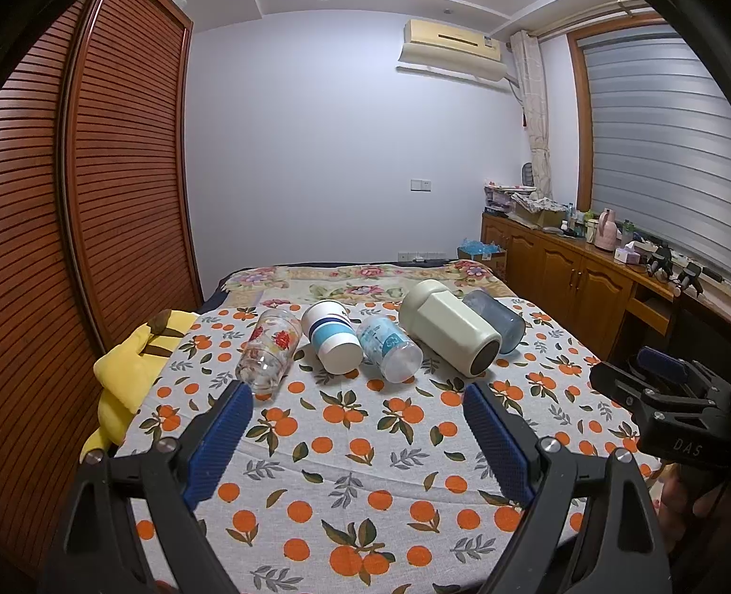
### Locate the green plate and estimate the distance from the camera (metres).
No green plate in view, so I can't say.

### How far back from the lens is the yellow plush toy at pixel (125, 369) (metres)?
0.41 m

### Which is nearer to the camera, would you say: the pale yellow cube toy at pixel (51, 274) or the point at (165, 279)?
I'd need a view that shows the pale yellow cube toy, and this one doesn't.

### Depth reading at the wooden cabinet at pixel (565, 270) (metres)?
1.42 m

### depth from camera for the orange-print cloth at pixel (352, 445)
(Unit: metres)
0.26 m

